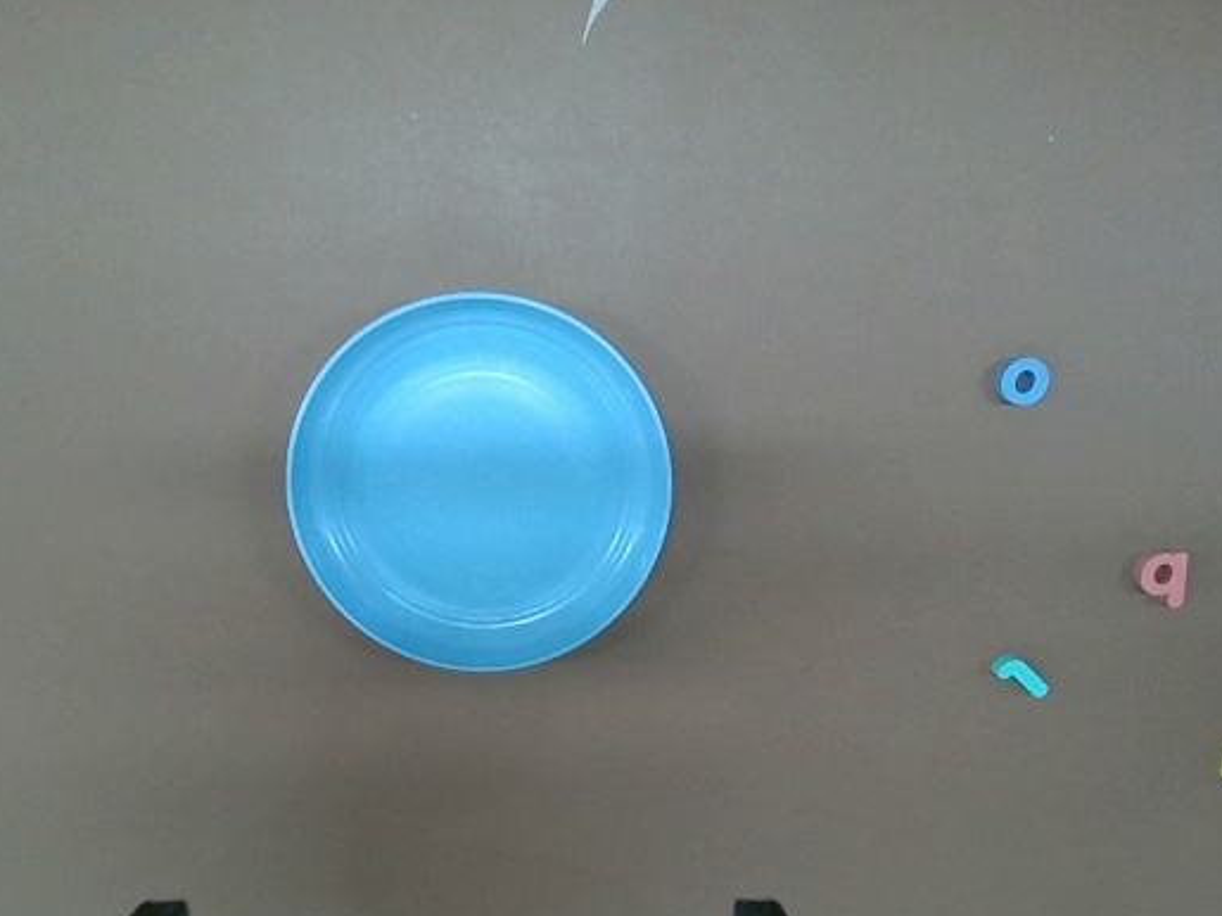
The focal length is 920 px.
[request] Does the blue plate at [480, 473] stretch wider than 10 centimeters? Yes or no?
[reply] yes
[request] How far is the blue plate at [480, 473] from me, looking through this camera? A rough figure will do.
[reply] 49 centimeters.
